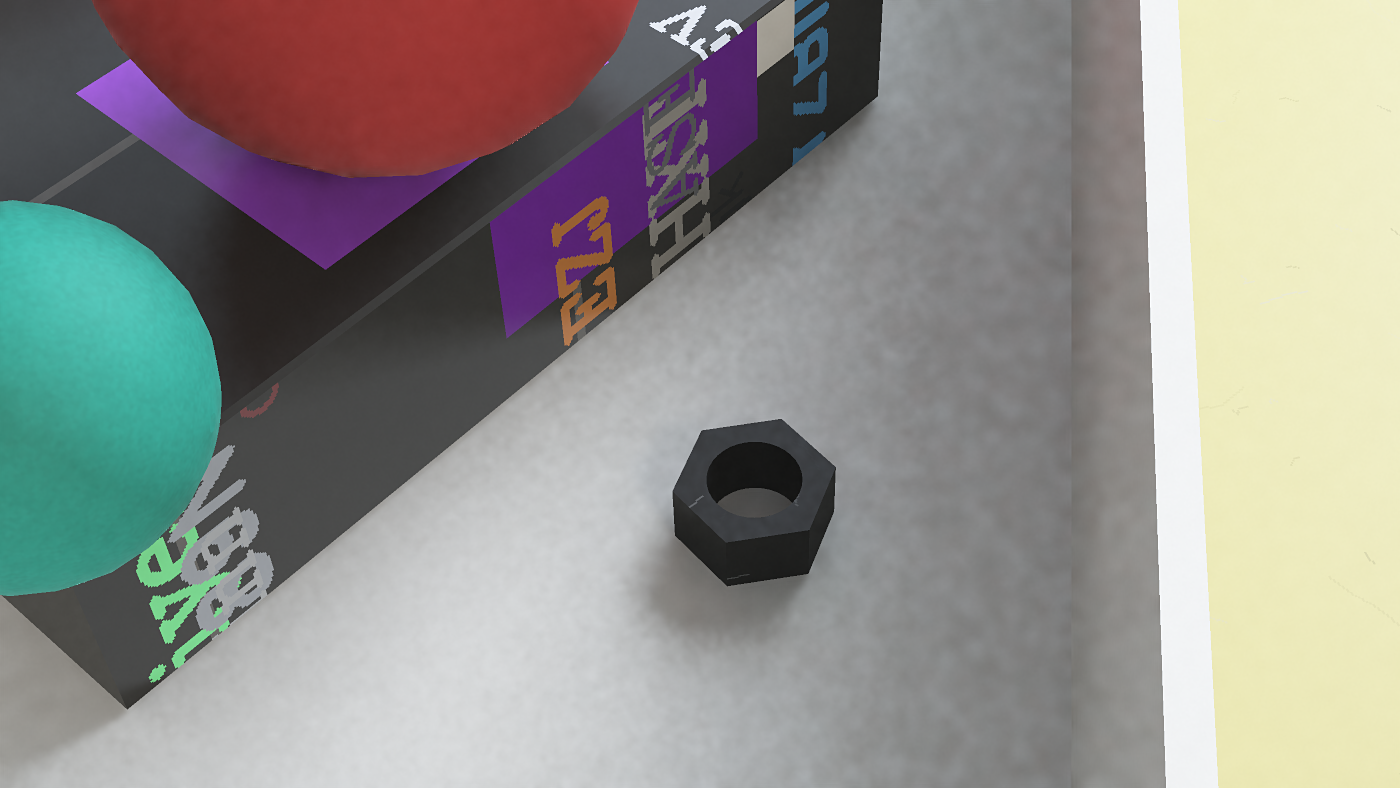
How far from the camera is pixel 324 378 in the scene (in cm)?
26.1

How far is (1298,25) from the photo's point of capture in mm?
352

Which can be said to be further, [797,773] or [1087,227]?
[1087,227]

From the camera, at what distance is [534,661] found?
26.9cm

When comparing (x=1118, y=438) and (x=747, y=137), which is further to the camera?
(x=747, y=137)

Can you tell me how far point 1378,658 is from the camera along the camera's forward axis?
0.883 ft

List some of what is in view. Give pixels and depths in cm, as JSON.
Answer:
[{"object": "nut", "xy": [754, 466], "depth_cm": 28.3}]

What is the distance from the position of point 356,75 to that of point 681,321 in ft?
0.286

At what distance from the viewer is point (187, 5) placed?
0.229 metres

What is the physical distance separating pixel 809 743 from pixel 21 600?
4.12 inches

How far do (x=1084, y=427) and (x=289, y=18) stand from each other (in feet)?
0.380

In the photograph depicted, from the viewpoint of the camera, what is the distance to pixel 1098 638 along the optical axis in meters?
0.236

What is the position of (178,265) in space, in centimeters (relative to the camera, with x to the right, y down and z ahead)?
(-6.8, -1.7, 26.6)

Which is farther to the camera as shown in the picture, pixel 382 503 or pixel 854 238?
pixel 854 238

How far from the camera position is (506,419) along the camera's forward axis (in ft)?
0.969

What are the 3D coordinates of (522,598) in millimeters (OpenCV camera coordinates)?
(-24, 27, 275)

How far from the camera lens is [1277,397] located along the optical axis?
298 millimetres
